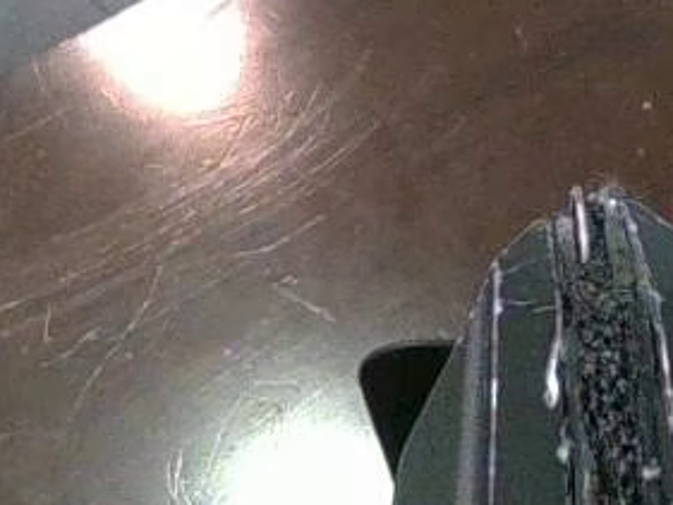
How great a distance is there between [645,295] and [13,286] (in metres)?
0.274

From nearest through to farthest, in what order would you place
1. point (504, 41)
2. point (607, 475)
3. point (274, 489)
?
1. point (607, 475)
2. point (274, 489)
3. point (504, 41)

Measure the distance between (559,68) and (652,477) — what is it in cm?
25.6

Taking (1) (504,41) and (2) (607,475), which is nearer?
(2) (607,475)

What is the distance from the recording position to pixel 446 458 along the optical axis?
7.4cm

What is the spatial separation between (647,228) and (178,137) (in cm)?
26.5

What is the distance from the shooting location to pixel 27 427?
0.954 feet

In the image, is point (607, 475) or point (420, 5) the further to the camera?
point (420, 5)

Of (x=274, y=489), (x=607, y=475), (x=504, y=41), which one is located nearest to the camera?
(x=607, y=475)

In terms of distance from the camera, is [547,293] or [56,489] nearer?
[547,293]

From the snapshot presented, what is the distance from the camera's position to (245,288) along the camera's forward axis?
29.6 cm

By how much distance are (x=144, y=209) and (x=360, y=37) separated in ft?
0.311

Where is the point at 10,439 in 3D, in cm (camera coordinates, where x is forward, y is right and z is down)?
(28.9, -8.7, 4.9)

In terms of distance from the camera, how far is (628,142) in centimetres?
28.0

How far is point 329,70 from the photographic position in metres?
0.340

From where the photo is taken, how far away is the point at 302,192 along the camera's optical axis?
12.23 inches

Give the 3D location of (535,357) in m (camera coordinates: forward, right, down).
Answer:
(0.078, 0.016, 0.008)

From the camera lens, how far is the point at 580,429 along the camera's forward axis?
0.072 m

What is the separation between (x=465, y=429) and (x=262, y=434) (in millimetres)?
194

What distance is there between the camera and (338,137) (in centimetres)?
32.0

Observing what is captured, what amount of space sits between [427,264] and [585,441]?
21.1cm

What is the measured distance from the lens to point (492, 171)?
11.50 inches

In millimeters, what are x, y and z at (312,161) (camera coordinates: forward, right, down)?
(318, -7, -30)
